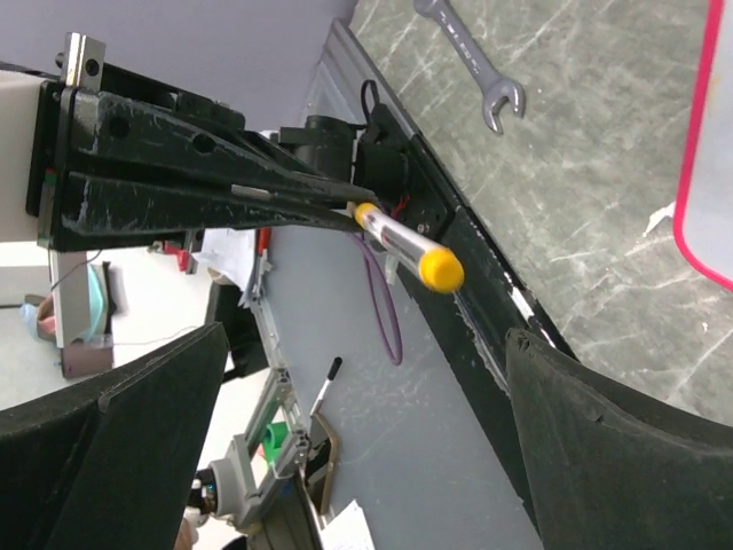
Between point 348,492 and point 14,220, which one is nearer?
point 14,220

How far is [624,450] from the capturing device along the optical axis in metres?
0.069

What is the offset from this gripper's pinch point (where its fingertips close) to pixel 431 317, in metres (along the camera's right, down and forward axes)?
(0.069, 0.027, 0.372)

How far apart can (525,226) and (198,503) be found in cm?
89.6

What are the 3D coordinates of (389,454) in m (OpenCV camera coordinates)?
(0.029, 0.216, 0.600)

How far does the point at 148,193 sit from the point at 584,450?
0.175 m

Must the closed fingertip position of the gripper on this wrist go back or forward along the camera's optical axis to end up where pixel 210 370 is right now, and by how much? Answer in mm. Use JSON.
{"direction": "back", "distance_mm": 18}

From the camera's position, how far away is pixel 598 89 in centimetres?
35.4

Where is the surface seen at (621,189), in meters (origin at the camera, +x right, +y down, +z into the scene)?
(0.179, -0.060, 0.341)

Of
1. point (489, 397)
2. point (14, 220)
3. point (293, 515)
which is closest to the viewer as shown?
point (14, 220)

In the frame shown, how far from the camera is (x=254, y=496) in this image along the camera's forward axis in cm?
97.6

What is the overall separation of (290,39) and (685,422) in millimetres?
741

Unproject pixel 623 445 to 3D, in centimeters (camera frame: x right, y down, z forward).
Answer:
(3.7, 2.4, 6.9)

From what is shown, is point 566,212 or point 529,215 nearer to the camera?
point 566,212

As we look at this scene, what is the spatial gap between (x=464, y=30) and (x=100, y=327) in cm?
283.3

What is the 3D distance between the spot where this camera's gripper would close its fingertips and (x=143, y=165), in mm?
111

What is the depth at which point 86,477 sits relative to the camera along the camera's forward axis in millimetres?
79

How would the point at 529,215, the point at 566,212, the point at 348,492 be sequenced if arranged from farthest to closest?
the point at 348,492 → the point at 529,215 → the point at 566,212

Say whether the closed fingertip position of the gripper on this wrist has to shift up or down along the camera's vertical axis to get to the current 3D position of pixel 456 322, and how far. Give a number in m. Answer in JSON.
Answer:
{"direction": "down", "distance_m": 0.029}

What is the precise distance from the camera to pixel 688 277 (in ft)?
0.992

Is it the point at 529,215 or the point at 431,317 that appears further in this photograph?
the point at 431,317

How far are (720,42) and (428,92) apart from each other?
13.64 inches

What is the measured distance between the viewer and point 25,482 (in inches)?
2.61

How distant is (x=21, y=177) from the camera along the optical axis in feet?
0.587

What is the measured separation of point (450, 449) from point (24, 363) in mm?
3016

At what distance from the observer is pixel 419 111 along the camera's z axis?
0.540m

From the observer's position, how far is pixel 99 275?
2.599 m
